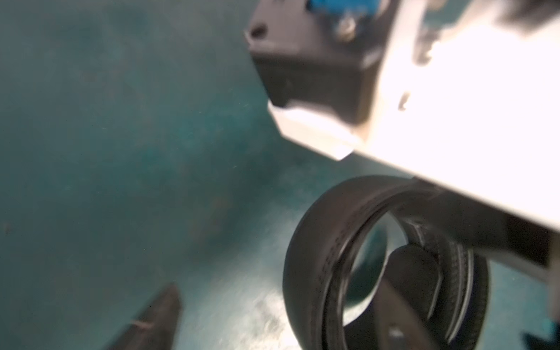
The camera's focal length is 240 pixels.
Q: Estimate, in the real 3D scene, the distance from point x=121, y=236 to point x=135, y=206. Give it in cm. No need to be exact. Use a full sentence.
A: Going straight from point x=121, y=236 to point x=135, y=206 covers 2cm.
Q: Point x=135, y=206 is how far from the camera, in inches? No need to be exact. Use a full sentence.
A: Measured from the camera, point x=135, y=206 is 7in away.
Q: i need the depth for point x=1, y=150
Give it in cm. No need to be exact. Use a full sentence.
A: The z-distance from the camera to point x=1, y=150 is 16cm.
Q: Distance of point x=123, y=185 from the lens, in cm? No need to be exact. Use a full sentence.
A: In this image, the depth of point x=123, y=185 is roughly 17cm.
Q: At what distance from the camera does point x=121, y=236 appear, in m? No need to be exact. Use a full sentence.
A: The camera sees point x=121, y=236 at a depth of 0.16m.
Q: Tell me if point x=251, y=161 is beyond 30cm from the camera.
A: No
